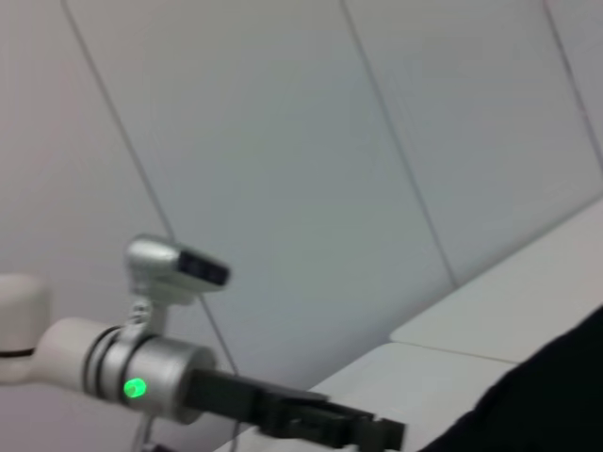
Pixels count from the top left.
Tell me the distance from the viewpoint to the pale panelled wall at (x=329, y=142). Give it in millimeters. 896 millimeters.
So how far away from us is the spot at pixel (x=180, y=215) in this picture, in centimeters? 81.3 centimeters.
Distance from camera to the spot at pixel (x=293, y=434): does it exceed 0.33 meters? Yes.
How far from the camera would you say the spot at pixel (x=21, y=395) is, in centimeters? 73.3 centimeters.
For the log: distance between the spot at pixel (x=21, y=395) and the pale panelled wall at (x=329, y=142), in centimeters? 55.3 centimeters.
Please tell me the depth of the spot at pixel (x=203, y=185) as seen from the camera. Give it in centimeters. 82.6 centimeters.
